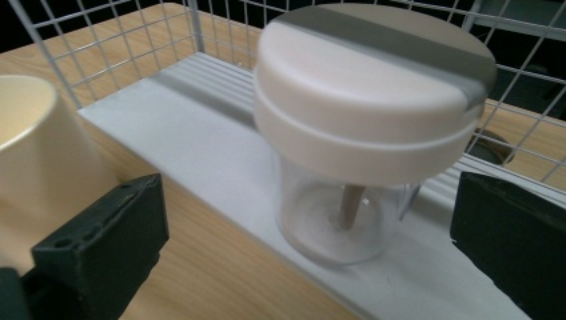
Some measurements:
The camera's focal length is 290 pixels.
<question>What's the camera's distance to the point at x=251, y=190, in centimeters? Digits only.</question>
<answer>20.4</answer>
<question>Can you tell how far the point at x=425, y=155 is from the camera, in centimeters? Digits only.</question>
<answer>8.4</answer>
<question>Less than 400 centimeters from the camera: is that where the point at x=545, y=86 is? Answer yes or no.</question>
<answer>yes</answer>
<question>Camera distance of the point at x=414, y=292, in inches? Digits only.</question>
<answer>6.0</answer>
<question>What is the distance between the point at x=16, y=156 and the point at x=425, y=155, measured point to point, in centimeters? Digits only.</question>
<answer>16.9</answer>
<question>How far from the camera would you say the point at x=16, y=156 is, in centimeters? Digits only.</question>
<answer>13.1</answer>
